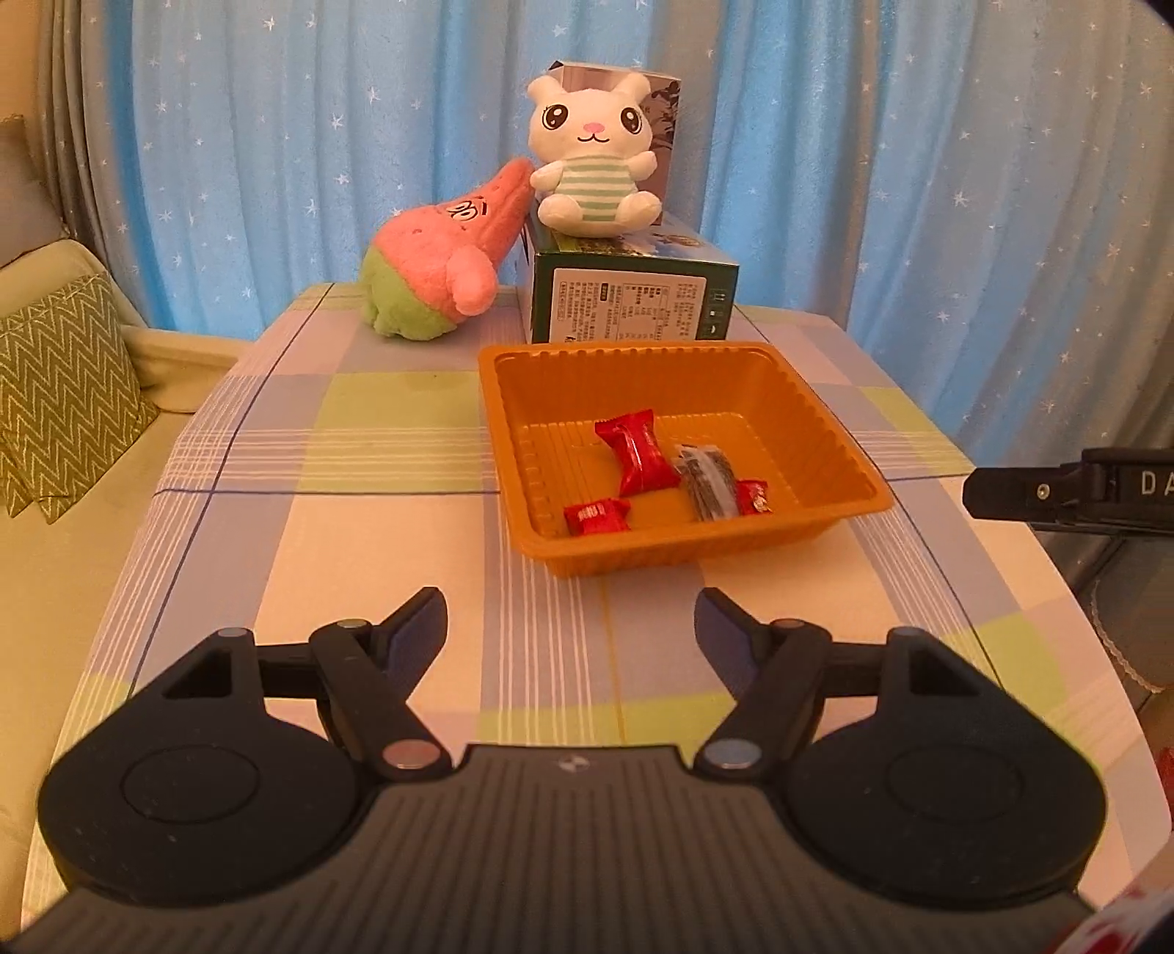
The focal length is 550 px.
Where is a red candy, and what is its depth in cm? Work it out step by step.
Location: (646, 468)
Opposite edges: (623, 415), (652, 490)
Apparent span = √((652 - 623)² + (490 - 415)²) = 80 px
Physical span ≈ 6.3 cm
Distance = focal length × physical span / apparent span = 550 × 6.3 / 80 = 43.3 cm
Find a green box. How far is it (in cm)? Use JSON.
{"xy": [658, 282], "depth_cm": 50.7}
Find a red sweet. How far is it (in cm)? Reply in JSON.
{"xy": [752, 492], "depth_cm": 37.7}
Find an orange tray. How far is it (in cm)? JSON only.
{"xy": [739, 398], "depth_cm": 50.0}
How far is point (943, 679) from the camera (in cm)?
7.2
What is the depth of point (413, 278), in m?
0.523
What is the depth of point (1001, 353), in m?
0.807
